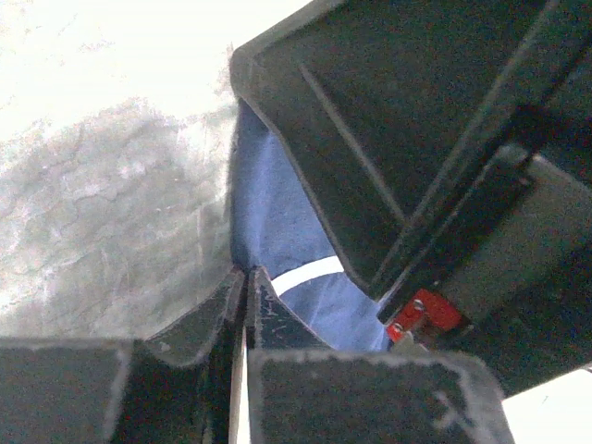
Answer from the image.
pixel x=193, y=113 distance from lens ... 11.8 cm
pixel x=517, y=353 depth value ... 5.4 cm
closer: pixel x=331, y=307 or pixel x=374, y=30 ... Pixel x=374, y=30
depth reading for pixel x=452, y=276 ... 6.4 cm
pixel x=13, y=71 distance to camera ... 8.5 cm
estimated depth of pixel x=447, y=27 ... 6.0 cm
